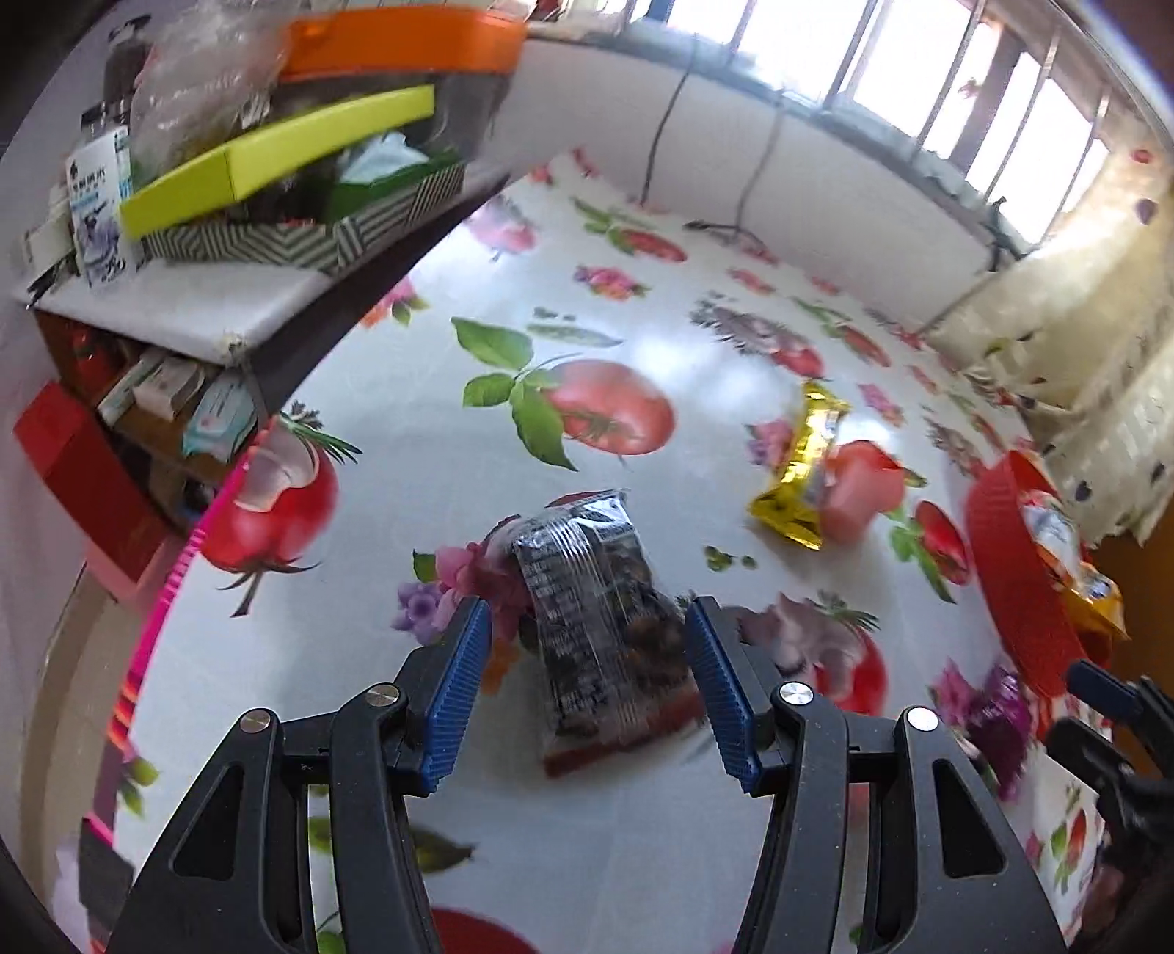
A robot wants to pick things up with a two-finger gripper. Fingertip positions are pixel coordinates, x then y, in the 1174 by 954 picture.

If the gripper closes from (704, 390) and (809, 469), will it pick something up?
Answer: No

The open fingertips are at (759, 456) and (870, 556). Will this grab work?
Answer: Yes

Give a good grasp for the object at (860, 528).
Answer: [[775, 445], [887, 532]]

